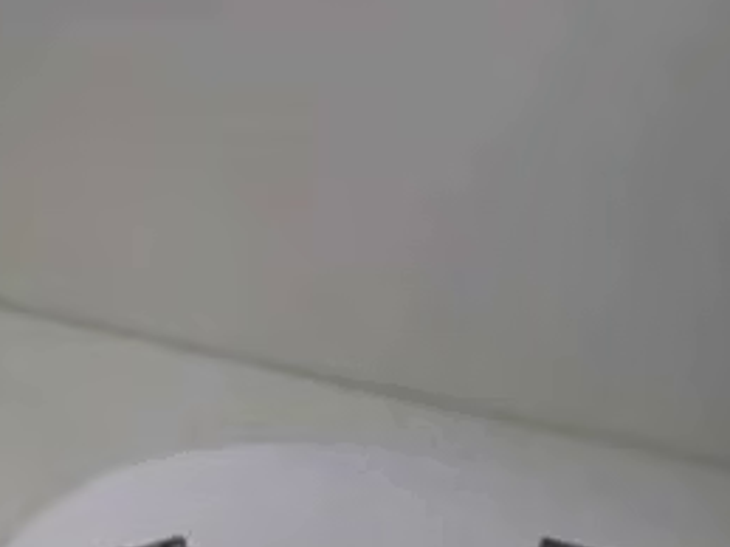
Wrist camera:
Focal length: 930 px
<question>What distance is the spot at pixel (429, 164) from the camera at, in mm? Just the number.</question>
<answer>601</answer>
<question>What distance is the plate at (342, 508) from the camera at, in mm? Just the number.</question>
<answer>421</answer>
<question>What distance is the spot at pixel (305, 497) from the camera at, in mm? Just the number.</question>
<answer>418</answer>
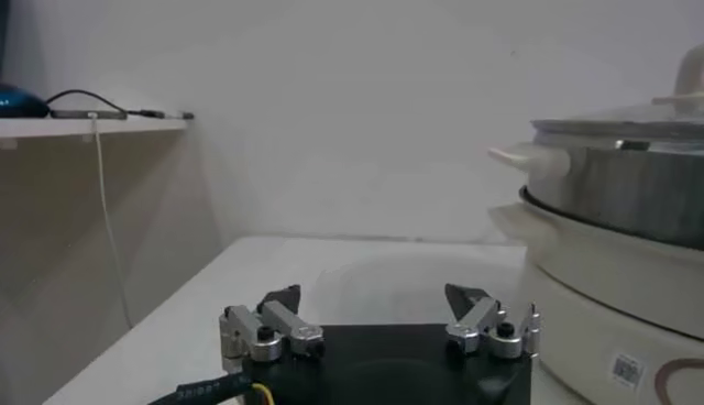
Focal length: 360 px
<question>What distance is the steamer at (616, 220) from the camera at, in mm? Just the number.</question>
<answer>243</answer>
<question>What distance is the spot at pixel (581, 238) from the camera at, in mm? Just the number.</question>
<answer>265</answer>
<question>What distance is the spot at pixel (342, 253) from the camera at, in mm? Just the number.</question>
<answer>593</answer>
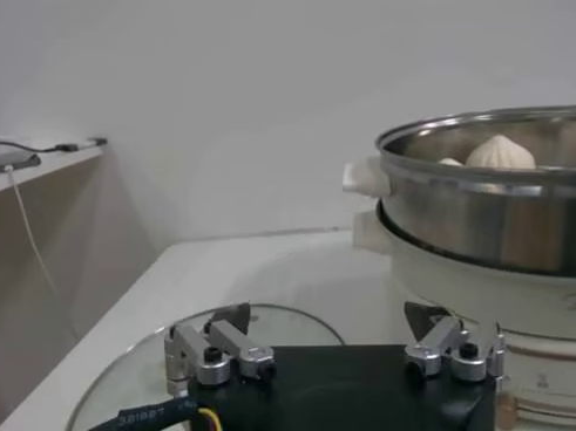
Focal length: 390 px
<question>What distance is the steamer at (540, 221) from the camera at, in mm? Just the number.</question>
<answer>239</answer>
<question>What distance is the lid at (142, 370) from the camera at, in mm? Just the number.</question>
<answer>440</answer>
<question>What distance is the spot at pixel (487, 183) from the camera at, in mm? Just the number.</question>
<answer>248</answer>
